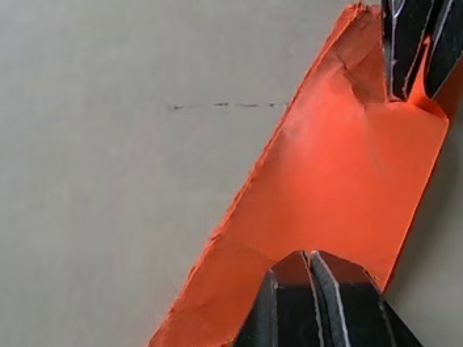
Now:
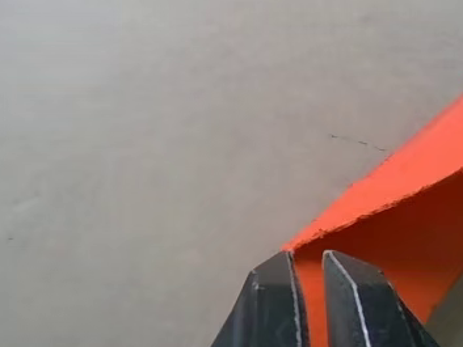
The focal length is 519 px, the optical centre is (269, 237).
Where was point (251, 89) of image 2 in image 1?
[57, 64]
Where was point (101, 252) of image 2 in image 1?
out of view
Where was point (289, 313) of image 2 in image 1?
on the gripper
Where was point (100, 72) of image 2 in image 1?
out of view
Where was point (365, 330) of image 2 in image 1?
on the gripper
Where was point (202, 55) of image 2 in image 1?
out of view
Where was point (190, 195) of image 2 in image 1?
out of view
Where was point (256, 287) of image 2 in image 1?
on the gripper
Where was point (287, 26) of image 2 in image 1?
out of view
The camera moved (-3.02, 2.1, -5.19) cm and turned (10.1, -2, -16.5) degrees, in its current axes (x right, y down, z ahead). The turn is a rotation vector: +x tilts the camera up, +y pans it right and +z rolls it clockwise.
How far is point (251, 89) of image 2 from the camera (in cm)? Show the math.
Same point in image 1: (57, 64)
Lens distortion: small
With the camera's turn undone = (57, 64) rotated by (-10.1, 2, 16.5) degrees = (129, 115)
Parallax in x = 129 - 251 = -122 px
Pixels from centre = 129 - 269 = -140 px
Depth = (focal length · move right - pixels from centre · move ahead) / parallax = (519 · (-3.02) - (-140) · (-5.19)) / (-122) = (-1567.38 - 726.6) / (-122) = -2293.98 / (-122) = 18.8 cm
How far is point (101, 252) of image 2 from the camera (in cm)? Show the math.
Same point in image 1: out of view, so can't triangulate
Estimated depth ≈ 14.3 cm
